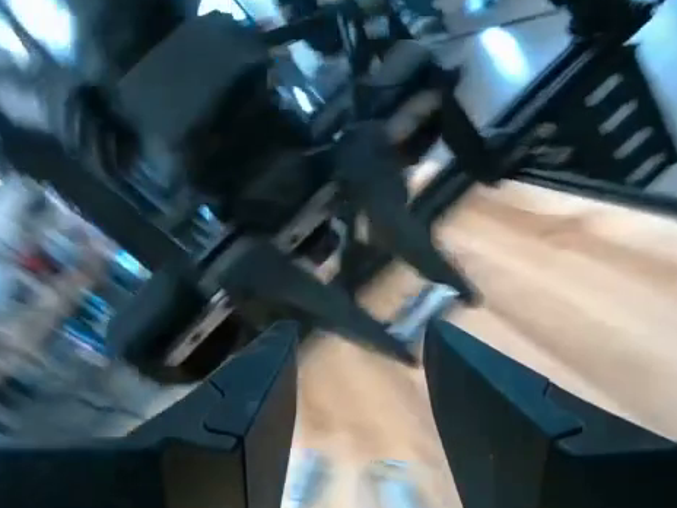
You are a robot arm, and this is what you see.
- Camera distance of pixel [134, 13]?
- Roughly 190 mm
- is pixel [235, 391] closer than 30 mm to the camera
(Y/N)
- N
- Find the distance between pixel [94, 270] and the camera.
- Roughly 1898 mm
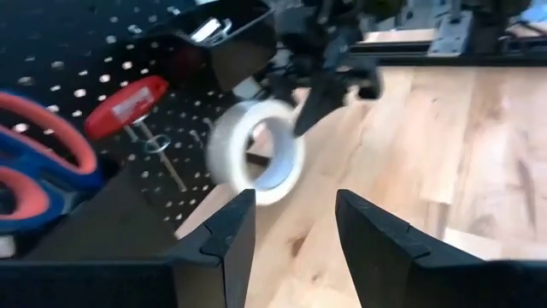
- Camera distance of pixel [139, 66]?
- Roughly 278 mm
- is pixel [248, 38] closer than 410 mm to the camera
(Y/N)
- Y
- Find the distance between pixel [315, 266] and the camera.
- Roughly 292 mm
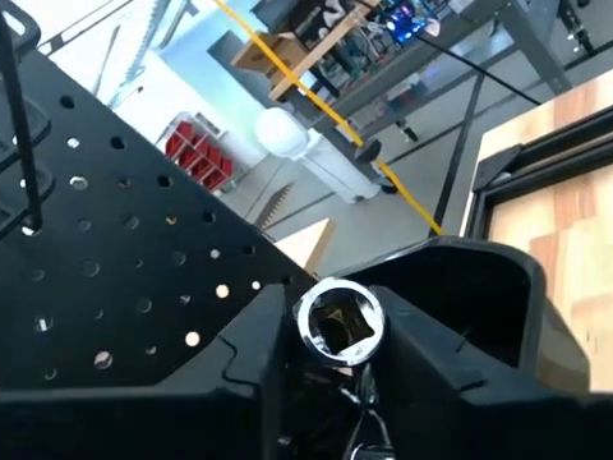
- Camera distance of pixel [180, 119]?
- Roughly 4296 mm
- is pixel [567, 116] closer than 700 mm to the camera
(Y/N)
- Y
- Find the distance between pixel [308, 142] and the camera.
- Roughly 2819 mm
